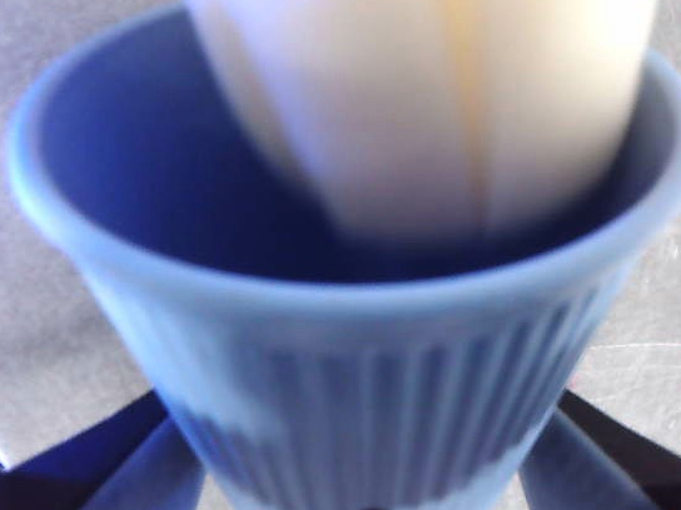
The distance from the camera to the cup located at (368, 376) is 5.3 centimetres.
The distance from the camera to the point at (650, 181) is 6.7 centimetres.
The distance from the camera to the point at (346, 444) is 6.2 centimetres.
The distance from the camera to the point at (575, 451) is 8.6 centimetres.
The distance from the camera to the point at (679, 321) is 35.8 centimetres.
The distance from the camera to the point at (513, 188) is 10.9 centimetres.
